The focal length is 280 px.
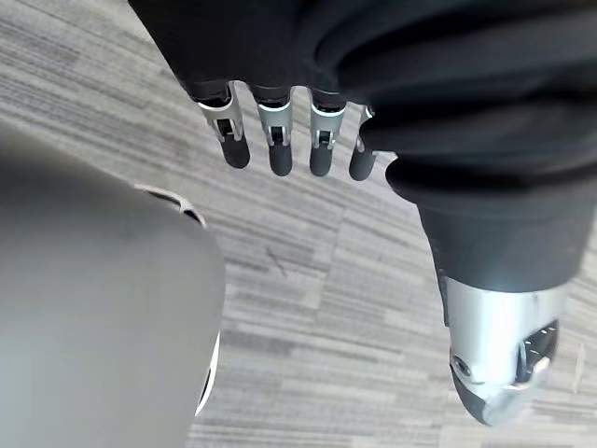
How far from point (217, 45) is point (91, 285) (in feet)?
0.323

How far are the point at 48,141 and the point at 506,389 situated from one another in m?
0.672

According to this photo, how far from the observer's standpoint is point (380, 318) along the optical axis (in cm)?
75.5

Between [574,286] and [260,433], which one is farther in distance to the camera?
[574,286]

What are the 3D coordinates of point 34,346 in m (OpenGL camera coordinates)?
(-0.096, -0.040, -0.099)

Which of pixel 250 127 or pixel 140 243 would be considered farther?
pixel 250 127

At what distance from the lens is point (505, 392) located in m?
0.127

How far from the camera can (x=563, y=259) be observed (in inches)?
3.21

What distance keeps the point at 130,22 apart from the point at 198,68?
0.628 meters

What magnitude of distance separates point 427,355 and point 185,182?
79.0 centimetres

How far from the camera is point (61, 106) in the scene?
0.480 meters

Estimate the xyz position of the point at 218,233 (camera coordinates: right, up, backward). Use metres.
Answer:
(-0.183, -0.002, -0.589)

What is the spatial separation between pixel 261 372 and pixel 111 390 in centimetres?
57.0

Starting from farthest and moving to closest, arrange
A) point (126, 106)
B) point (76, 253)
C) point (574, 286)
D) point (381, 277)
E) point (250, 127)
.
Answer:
1. point (574, 286)
2. point (381, 277)
3. point (250, 127)
4. point (126, 106)
5. point (76, 253)

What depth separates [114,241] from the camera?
4.55 inches

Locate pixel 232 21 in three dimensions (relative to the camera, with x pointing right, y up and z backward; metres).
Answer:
(-0.016, 0.047, -0.063)

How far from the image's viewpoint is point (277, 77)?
0.083 m

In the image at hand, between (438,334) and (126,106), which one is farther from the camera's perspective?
(438,334)

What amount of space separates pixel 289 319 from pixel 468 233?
62.4 centimetres

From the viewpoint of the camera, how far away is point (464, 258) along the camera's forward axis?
7.6 centimetres

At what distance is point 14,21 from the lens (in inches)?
17.69

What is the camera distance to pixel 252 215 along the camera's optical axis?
24.27 inches

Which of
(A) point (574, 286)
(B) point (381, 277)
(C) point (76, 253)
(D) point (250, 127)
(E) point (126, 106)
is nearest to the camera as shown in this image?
(C) point (76, 253)
